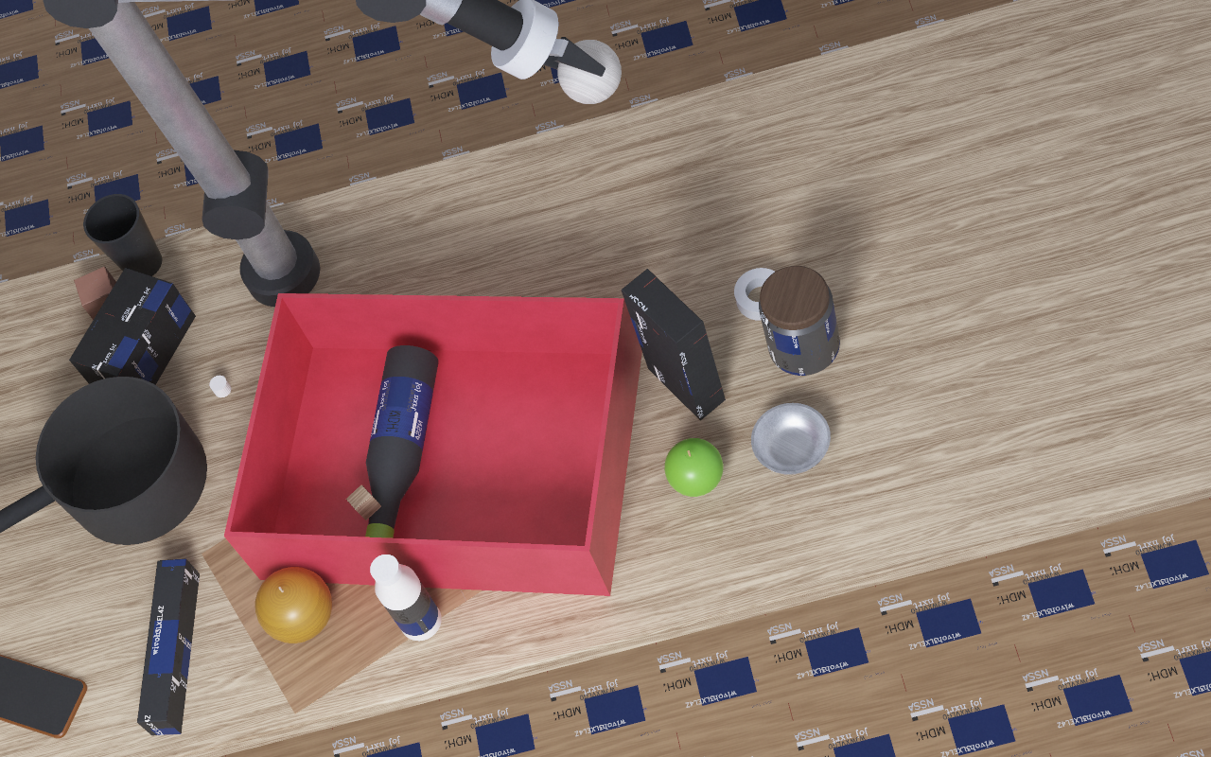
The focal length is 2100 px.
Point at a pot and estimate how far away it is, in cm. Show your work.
Location: (116, 463)
Edge pixels: (36, 451), (206, 469)
Size in the image = sqrt((206 - 36)^2 + (469 - 451)^2) = 171 px
True size ≈ 19.1 cm
Distance = focal length * true size / size in the image = 2100 * 19.1 / 171 = 234.6 cm
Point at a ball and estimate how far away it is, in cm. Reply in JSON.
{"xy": [590, 82], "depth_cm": 216.5}
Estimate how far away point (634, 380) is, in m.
2.35
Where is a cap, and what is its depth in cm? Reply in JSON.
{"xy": [219, 386], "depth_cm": 245.5}
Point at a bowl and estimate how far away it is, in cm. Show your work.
Location: (790, 438)
Edge pixels: (751, 439), (830, 439)
Size in the image = 830 - 751 = 79 px
True size ≈ 8.5 cm
Distance = focal length * true size / size in the image = 2100 * 8.5 / 79 = 225.9 cm
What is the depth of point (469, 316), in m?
2.36
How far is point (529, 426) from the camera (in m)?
2.37
